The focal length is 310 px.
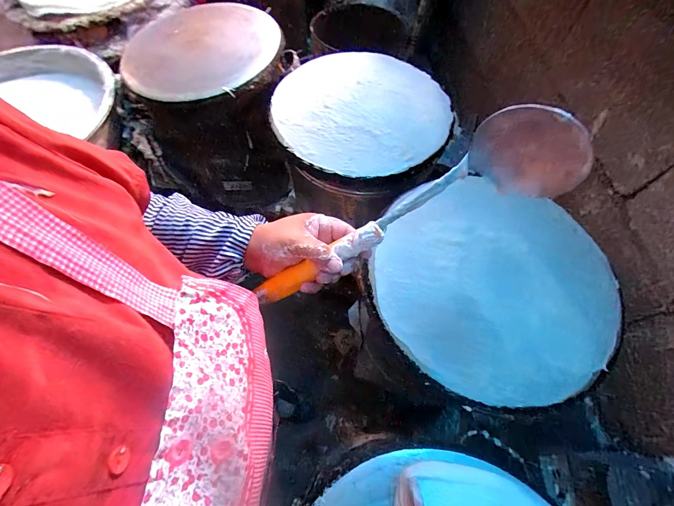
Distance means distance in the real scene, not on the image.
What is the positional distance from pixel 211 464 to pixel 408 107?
2.178ft

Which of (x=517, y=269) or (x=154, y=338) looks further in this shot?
(x=517, y=269)

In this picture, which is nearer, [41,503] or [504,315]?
[41,503]

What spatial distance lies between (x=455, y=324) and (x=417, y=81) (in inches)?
21.97

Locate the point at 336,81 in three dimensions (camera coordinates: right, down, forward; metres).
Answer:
(-0.001, -0.380, 0.686)

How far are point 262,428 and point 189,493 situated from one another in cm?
6.8

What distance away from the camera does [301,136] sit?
61.6cm

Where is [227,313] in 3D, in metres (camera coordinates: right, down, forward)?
(-0.086, 0.047, 0.243)

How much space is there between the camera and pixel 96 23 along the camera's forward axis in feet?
3.07

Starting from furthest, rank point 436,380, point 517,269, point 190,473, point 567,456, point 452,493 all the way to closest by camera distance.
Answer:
point 567,456 > point 517,269 > point 436,380 > point 452,493 > point 190,473

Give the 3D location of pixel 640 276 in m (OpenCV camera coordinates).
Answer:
(0.520, 0.040, 0.531)

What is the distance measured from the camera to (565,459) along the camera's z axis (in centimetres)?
52.0

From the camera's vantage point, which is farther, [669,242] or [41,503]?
[669,242]

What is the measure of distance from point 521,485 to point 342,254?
0.34 metres

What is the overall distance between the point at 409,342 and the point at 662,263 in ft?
1.45

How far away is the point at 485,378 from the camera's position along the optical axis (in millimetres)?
407

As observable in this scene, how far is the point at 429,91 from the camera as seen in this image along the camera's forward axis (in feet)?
2.24

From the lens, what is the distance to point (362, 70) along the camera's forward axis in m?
0.70

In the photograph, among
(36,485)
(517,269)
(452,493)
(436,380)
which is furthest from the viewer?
(517,269)

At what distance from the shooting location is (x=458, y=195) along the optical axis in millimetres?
544

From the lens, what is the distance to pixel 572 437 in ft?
1.74

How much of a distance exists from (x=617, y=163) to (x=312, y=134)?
571 millimetres

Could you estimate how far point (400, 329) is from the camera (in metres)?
0.43
